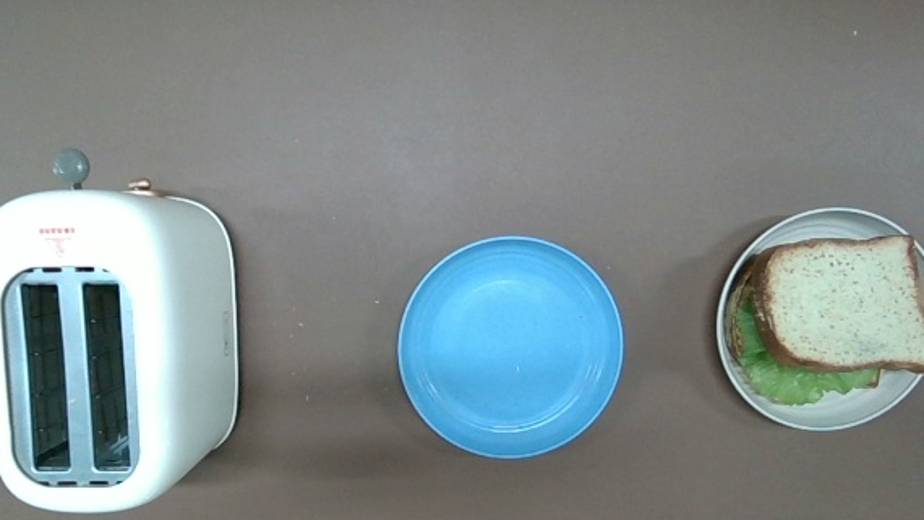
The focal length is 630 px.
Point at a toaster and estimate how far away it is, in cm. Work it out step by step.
Pixel: (107, 363)
Endpoints: (104, 190), (104, 511)
Size in the image = 511 − 190 = 321 px
Actual size ≈ 22.0 cm
Distance from the camera = focal length × actual size / size in the image = 630 × 22.0 / 321 = 43.2 cm
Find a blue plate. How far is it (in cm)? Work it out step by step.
Pixel: (511, 345)
Endpoints: (399, 347), (623, 347)
Size in the image = 623 − 399 = 224 px
Actual size ≈ 20.0 cm
Distance from the camera = focal length × actual size / size in the image = 630 × 20.0 / 224 = 56.2 cm
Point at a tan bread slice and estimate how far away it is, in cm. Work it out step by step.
Pixel: (838, 305)
Endpoints: (838, 240), (838, 370)
Size in the image = 370 − 240 = 130 px
Actual size ≈ 10.7 cm
Distance from the camera = focal length × actual size / size in the image = 630 × 10.7 / 130 = 51.9 cm
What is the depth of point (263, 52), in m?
0.55
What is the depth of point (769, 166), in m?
0.56
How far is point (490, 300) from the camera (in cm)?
57.0
